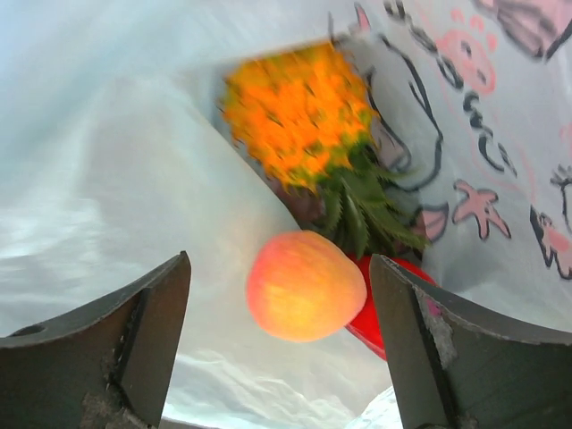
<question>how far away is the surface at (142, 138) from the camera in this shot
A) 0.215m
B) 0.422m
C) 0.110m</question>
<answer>A</answer>
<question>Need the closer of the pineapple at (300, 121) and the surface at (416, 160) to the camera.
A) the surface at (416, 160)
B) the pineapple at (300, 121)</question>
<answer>B</answer>
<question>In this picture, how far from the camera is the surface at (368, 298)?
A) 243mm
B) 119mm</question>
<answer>A</answer>
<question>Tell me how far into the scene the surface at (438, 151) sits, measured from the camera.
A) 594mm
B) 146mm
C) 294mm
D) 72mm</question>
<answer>C</answer>
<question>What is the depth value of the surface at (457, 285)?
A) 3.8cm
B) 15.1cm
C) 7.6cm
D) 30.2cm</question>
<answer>D</answer>
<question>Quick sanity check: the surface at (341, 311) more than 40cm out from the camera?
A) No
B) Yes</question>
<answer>A</answer>
